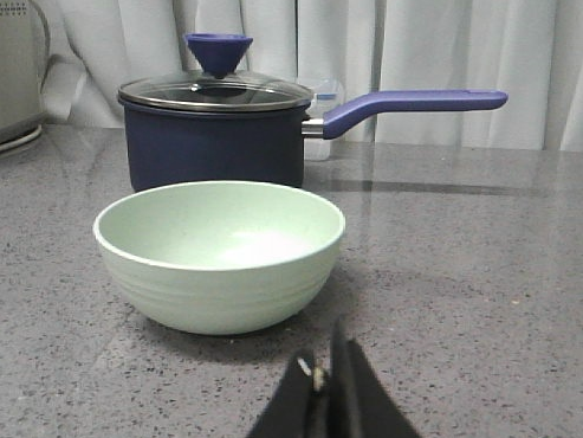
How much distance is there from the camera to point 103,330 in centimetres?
31.5

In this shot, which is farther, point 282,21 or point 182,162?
point 282,21

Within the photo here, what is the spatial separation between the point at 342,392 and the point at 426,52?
0.668 meters

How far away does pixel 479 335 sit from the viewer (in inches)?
11.89

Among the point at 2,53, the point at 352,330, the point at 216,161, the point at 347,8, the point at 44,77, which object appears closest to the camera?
the point at 352,330

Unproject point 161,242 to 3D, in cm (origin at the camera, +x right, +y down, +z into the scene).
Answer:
(-7.8, 1.4, 35.3)

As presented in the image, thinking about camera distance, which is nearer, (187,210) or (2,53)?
(187,210)

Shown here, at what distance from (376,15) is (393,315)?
490 mm

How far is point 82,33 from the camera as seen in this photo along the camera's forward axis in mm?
778

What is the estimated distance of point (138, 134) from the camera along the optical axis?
49.0 cm

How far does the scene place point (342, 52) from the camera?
0.732 metres

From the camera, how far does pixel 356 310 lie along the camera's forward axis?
0.330m

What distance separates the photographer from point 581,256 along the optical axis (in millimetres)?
397

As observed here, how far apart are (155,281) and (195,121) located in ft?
0.736

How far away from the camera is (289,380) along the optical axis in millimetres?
97

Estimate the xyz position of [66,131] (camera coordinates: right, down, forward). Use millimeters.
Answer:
(-315, -122, 843)

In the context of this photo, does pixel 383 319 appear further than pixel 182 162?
No

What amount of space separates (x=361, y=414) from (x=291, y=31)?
701mm

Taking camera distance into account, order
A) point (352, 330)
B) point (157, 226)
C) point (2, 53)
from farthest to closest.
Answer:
point (2, 53) > point (157, 226) > point (352, 330)

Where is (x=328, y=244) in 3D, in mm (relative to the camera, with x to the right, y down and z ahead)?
(18, 12, 282)

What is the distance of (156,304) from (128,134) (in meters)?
0.266

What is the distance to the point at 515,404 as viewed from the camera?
9.78 inches

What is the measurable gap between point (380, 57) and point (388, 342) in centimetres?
50.8
